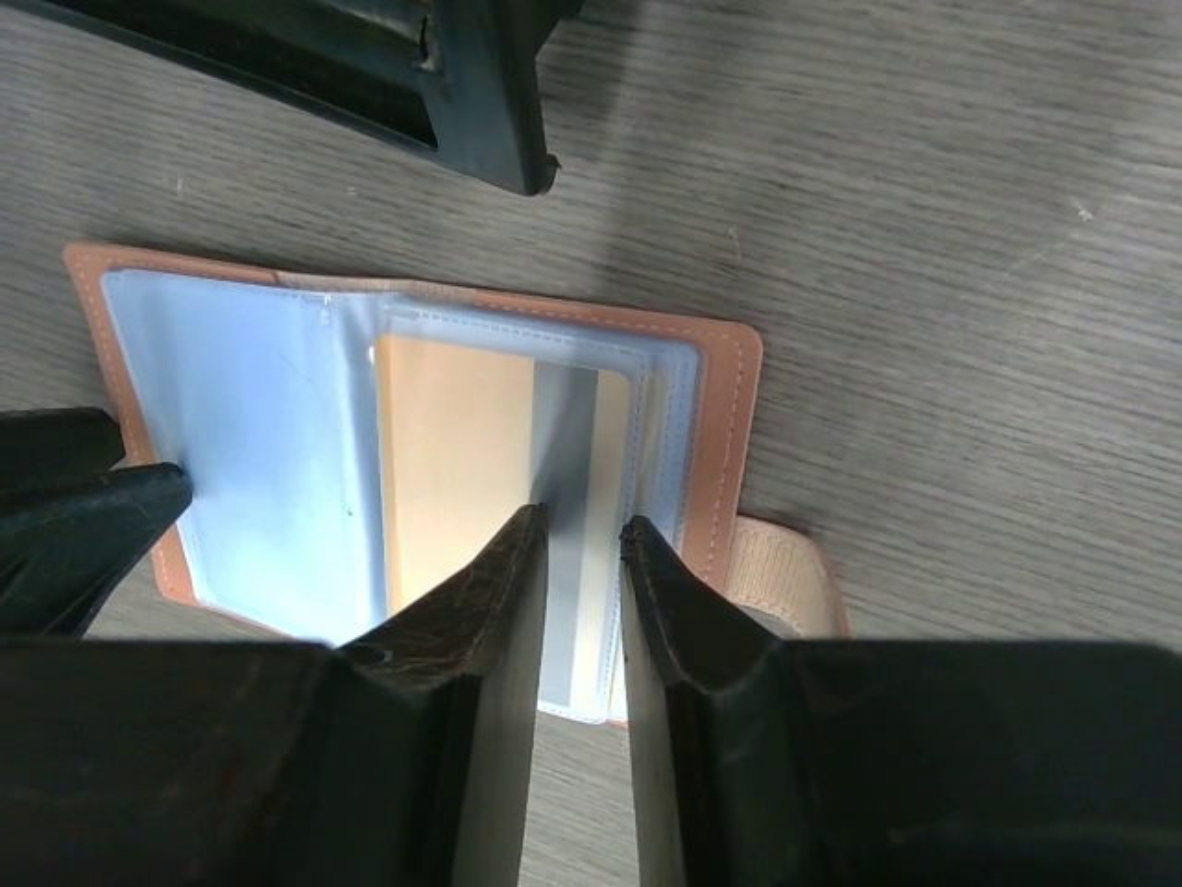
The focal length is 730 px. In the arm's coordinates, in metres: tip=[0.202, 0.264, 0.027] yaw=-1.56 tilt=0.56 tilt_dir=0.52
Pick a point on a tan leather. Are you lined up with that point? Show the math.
Tan leather: pixel (732, 352)
Where the gripper would land: (588, 517)
Offset right in the picture ≈ 0.027 m
Offset up in the picture ≈ 0.038 m
Picture right, in the arm's axes = (cos(yaw), sin(yaw)) = (cos(-1.56), sin(-1.56)) = (0.011, -1.000)
Picture up, in the arm's axes = (-sin(yaw), cos(yaw)) = (1.000, 0.011)
Move = offset right × picture right + offset up × picture up = 0.027 × (0.011, -1.000) + 0.038 × (1.000, 0.011) = (0.038, -0.027) m
Target = tip + move = (0.202, 0.264) + (0.038, -0.027) = (0.240, 0.237) m
Distance to move = √(0.038² + (-0.027)²) = 0.047 m
Lined up (within 0.02 m)? 0.047 ≥ 0.02, so no
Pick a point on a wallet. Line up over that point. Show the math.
Wallet: pixel (359, 425)
Where the gripper would land: (588, 517)
Offset right in the picture ≈ -0.053 m
Offset up in the picture ≈ 0.016 m
Picture right, in the arm's axes = (cos(yaw), sin(yaw)) = (cos(-1.56), sin(-1.56)) = (0.011, -1.000)
Picture up, in the arm's axes = (-sin(yaw), cos(yaw)) = (1.000, 0.011)
Move = offset right × picture right + offset up × picture up = -0.053 × (0.011, -1.000) + 0.016 × (1.000, 0.011) = (0.015, 0.053) m
Target = tip + move = (0.202, 0.264) + (0.015, 0.053) = (0.217, 0.317) m
Distance to move = √(0.015² + 0.053²) = 0.055 m
Already lined up (within 0.02 m)? 0.055 ≥ 0.02, so no
